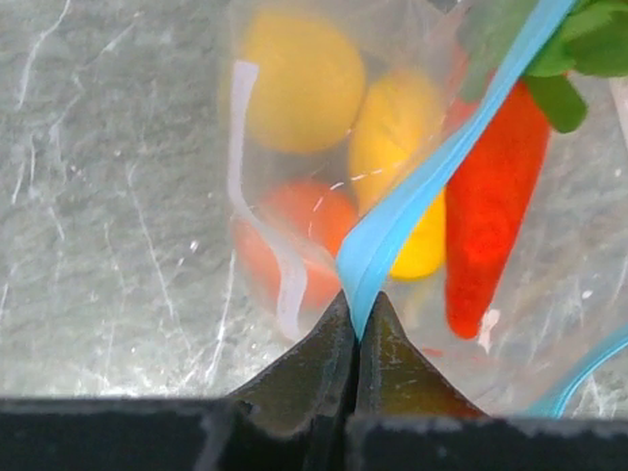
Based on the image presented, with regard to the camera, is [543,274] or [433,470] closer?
[433,470]

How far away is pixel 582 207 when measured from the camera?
41.4 centimetres

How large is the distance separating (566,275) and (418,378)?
0.374m

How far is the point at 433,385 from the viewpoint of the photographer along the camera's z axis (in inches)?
3.32

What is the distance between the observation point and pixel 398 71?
1.179 feet

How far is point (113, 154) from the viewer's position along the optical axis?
0.372m

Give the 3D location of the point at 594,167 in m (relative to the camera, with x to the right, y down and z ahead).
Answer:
(0.209, -0.051, 0.411)

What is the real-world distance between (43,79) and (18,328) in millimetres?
150

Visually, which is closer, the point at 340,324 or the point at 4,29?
the point at 340,324

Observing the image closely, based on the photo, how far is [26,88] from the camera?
14.24 inches

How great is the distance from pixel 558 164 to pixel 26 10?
0.354m

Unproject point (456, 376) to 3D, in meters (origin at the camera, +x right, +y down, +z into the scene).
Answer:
(0.105, 0.104, 0.419)

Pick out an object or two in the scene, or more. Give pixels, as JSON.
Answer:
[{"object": "zipper", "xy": [428, 180]}]

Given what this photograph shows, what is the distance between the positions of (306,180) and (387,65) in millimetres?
88

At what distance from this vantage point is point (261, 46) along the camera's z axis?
0.372 m

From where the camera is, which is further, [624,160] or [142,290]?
[624,160]

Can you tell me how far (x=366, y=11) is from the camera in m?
0.371

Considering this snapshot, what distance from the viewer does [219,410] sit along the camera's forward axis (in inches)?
1.44
